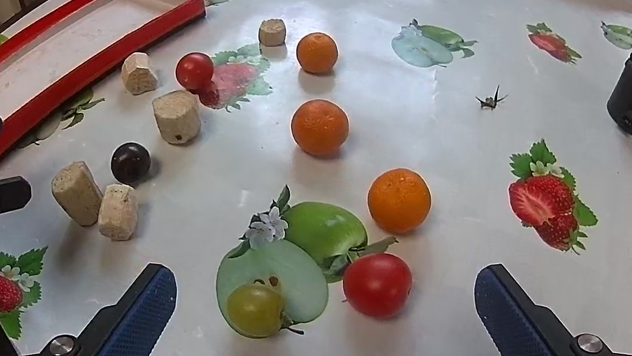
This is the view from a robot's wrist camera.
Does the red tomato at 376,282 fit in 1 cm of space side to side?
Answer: no
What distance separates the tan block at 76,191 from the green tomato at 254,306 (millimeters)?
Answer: 127 mm
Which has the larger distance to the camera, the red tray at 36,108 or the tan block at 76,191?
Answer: the red tray
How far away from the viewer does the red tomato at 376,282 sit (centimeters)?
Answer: 15.9 cm
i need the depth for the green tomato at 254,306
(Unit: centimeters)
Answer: 15.5 cm
